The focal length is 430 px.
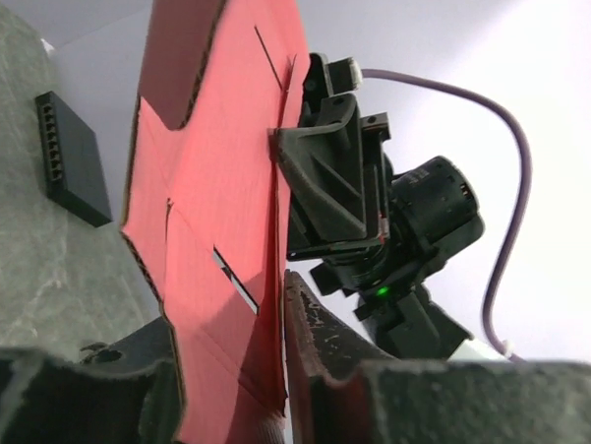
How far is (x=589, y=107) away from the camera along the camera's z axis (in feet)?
2.342

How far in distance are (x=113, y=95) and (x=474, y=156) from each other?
0.597 metres

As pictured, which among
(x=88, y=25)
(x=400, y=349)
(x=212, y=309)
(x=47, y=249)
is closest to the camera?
(x=212, y=309)

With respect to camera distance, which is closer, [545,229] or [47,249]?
[47,249]

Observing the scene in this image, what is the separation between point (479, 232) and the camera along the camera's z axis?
0.318 m

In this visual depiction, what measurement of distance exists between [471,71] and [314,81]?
509 millimetres

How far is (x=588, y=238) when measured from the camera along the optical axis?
71.1 centimetres

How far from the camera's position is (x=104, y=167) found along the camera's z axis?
0.685 metres

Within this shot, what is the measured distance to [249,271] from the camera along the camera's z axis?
0.123 metres

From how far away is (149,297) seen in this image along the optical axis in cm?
65.4

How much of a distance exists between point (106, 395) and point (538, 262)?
78.5cm

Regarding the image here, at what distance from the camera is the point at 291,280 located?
0.131 m

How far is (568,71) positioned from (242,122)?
0.766 metres

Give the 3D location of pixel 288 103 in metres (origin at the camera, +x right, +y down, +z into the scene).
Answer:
(-0.003, -0.056, 0.203)

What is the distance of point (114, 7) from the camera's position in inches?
25.94

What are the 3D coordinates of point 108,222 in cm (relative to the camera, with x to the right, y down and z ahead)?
(-27.6, 0.2, 61.2)

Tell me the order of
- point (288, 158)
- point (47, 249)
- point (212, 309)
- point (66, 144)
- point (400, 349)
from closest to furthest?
point (212, 309), point (288, 158), point (400, 349), point (47, 249), point (66, 144)

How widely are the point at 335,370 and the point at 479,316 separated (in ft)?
2.267

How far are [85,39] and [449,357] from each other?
28.33 inches

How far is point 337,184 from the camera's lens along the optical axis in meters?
0.226

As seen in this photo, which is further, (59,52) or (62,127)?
(59,52)

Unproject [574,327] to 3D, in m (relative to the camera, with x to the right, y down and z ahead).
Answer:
(0.457, 0.173, 0.709)
